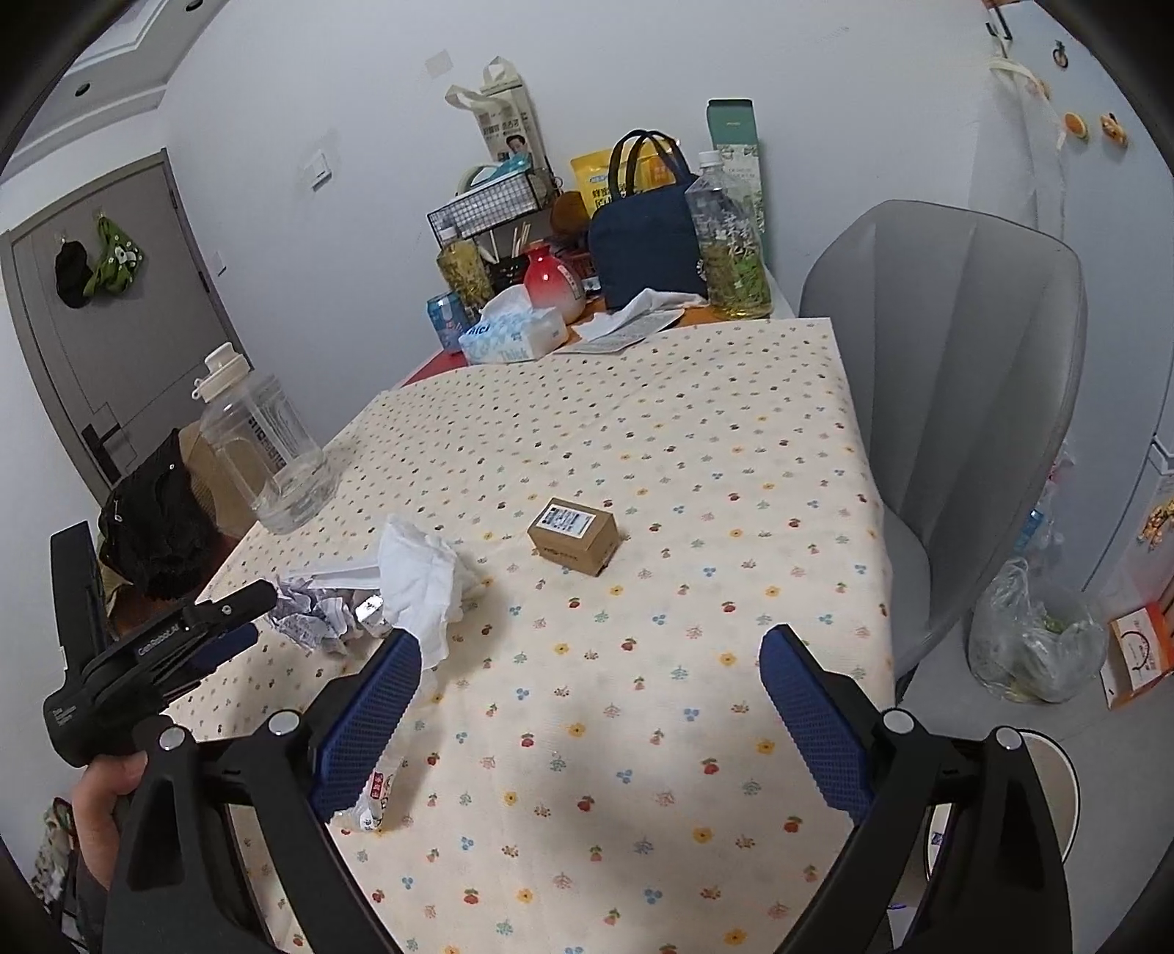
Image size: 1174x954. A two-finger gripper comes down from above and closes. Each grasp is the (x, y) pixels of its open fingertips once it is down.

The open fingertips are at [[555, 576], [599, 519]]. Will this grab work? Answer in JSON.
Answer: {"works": true}

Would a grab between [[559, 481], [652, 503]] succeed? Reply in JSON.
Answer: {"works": false, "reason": "misses"}

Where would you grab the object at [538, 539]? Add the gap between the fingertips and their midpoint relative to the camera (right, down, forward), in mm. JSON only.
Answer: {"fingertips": [[553, 594], [600, 505]], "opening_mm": 77, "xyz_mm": [-5, 27, 284]}

